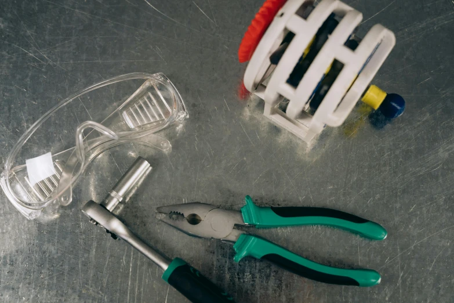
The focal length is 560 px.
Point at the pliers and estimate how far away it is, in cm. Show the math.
Pixel: (267, 249)
Edge pixels: (156, 209), (378, 274)
Size in pixels = sqrt((378 - 156)^2 + (274 - 209)^2) = 231 px
Physical size ≈ 18.2 cm
Depth = focal length * physical size / size in pixels = 560 * 18.2 / 231 = 44.1 cm
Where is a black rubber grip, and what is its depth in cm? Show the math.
Pixel: (315, 213)
Edge pixels: (270, 207), (367, 220)
Size in pixels = sqrt((367 - 270)^2 + (220 - 207)^2) = 98 px
Physical size ≈ 7.8 cm
Depth = focal length * physical size / size in pixels = 560 * 7.8 / 98 = 44.6 cm
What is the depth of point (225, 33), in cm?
49.3
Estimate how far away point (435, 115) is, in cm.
47.8
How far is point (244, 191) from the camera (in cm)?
47.1
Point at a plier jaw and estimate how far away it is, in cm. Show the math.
Pixel: (202, 220)
Edge pixels: (156, 211), (243, 224)
Size in pixels = sqrt((243 - 156)^2 + (224 - 211)^2) = 88 px
Physical size ≈ 6.9 cm
Depth = focal length * physical size / size in pixels = 560 * 6.9 / 88 = 43.9 cm
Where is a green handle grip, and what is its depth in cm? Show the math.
Pixel: (301, 263)
Edge pixels: (235, 244), (377, 284)
Size in pixels = sqrt((377 - 235)^2 + (284 - 244)^2) = 148 px
Physical size ≈ 11.4 cm
Depth = focal length * physical size / size in pixels = 560 * 11.4 / 148 = 43.1 cm
